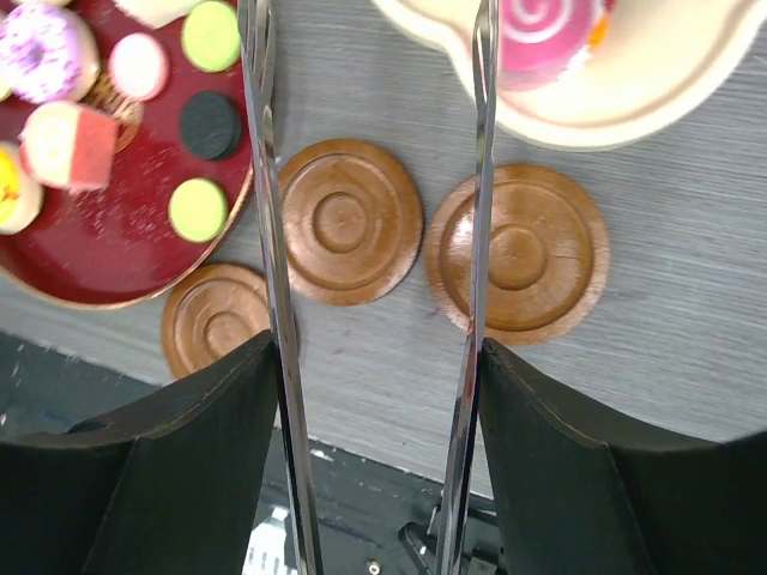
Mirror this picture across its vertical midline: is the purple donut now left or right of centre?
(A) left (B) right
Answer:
(B)
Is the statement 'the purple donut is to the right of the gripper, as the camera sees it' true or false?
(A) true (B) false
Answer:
(B)
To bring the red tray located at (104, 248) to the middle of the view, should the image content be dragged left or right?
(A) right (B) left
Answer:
(A)
